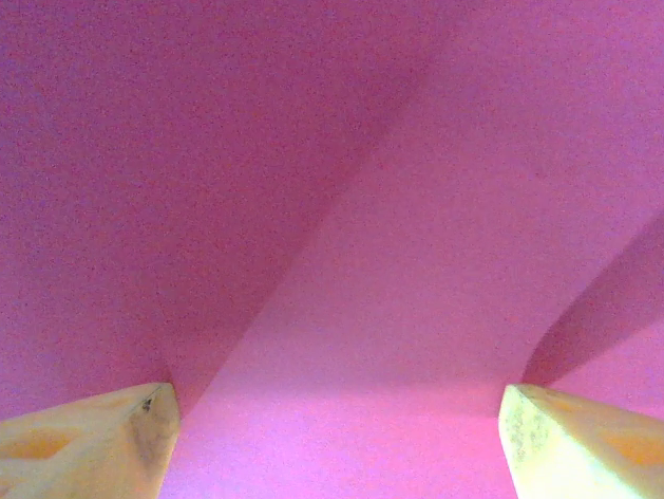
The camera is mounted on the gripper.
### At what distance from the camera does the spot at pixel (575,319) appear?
84 millimeters

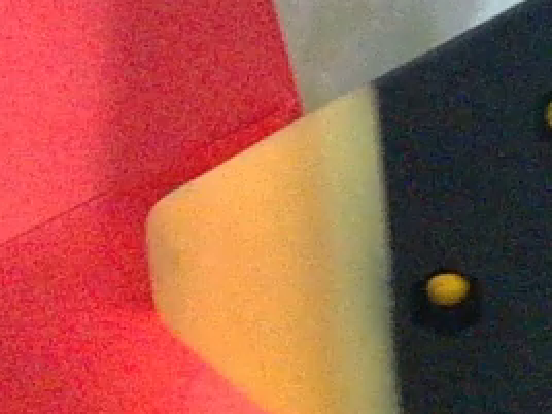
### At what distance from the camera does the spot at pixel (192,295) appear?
88 millimeters

